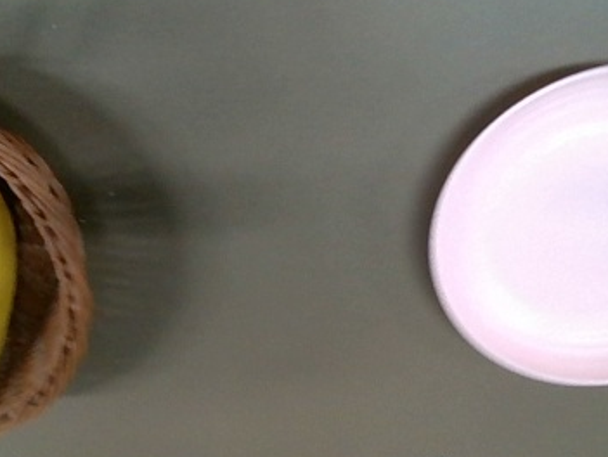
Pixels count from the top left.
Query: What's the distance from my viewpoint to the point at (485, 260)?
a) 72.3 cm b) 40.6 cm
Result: b)
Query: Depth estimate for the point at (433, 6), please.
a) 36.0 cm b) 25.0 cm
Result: a)
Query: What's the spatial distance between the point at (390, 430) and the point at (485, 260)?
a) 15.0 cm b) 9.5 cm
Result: a)
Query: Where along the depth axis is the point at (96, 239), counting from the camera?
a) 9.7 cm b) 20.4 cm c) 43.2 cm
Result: c)
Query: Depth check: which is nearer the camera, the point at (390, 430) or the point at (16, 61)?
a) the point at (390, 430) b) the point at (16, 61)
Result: b)
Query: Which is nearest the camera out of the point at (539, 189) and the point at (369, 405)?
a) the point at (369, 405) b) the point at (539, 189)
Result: b)
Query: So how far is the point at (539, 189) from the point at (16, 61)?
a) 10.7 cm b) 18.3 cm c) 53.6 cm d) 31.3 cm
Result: d)
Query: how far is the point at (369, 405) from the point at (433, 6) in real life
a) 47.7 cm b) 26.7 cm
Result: b)
